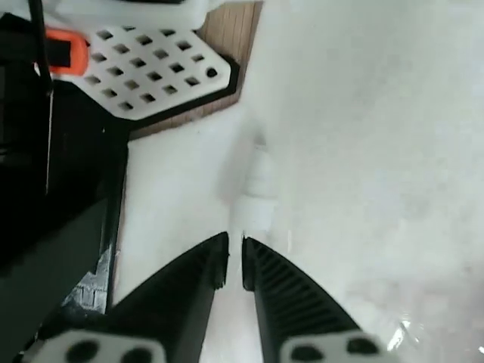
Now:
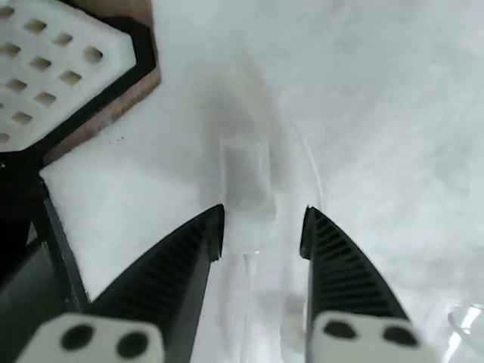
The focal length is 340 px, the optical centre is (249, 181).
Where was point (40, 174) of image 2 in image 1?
[128, 144]
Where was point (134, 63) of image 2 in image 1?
[226, 86]
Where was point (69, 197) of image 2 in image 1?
[138, 168]
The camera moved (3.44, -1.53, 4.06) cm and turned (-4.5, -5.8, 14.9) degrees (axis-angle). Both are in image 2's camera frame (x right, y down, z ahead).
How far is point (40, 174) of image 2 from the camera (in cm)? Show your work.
Match in image 1: (128, 144)
Lens distortion: small
With the camera's turn undone = (128, 144) rotated by (4.5, 5.8, -14.9) degrees = (156, 146)
Disparity in x = 156 - 40 = 116 px
Pixels from centre = 156 - 249 = -93 px
Depth = (focal length * move right - pixels from centre * move ahead) / disparity = (340 * 3.44 - (-93) * 4.06) / 116 = (1169.6 - (-377.58)) / 116 = 1547.18 / 116 = 13.3 cm
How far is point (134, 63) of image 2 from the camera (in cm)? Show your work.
Match in image 1: (226, 86)
Lens distortion: small
With the camera's turn undone = (226, 86) rotated by (4.5, 5.8, -14.9) degrees = (232, 62)
Disparity in x = 232 - 134 = 98 px
Pixels from centre = 232 - 249 = -17 px
Depth = (focal length * move right - pixels from centre * move ahead) / disparity = (340 * 3.44 - (-17) * 4.06) / 98 = (1169.6 - (-69.02)) / 98 = 1238.62 / 98 = 12.6 cm
